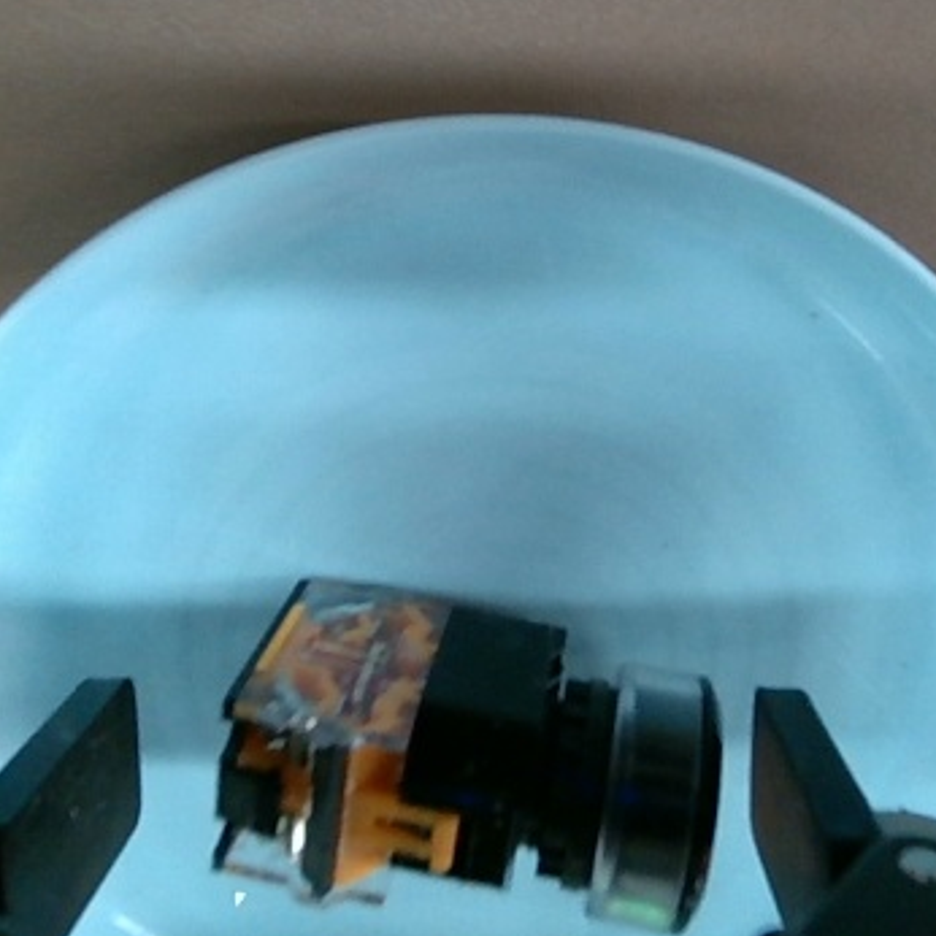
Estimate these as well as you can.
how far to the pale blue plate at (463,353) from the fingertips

5.7 centimetres

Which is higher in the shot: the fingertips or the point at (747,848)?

the fingertips

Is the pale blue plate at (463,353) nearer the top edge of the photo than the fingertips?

yes

